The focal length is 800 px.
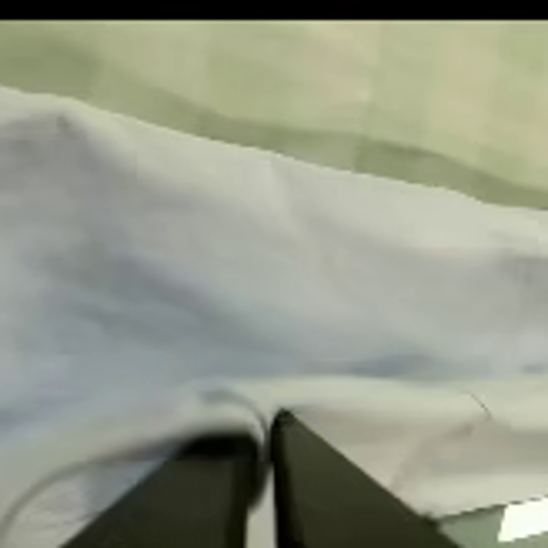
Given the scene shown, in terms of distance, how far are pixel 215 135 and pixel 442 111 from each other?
0.117m

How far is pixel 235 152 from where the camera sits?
10.98 inches

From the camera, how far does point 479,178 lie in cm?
36.9

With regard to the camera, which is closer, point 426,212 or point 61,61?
point 61,61

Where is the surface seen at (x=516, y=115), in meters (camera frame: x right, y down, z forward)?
(0.113, -0.074, 0.378)

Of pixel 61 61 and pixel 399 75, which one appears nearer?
pixel 61 61

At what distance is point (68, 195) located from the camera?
0.244 metres

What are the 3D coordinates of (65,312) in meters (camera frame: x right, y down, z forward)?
(-0.065, 0.012, 0.250)

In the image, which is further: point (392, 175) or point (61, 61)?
point (392, 175)

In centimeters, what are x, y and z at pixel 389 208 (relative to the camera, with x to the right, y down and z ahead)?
(4.8, -2.7, 33.4)

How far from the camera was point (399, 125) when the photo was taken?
0.330m

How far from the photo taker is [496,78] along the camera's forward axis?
36.2 centimetres

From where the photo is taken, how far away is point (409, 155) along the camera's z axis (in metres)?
0.337

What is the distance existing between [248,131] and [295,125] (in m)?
0.021

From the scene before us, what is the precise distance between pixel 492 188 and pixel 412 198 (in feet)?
0.184

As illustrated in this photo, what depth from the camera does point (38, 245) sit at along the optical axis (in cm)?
24.2

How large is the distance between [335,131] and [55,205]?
0.382ft

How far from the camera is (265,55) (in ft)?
0.925

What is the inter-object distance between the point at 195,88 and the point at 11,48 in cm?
6.2

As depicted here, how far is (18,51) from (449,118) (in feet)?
0.624

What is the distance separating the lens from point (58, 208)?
0.243m
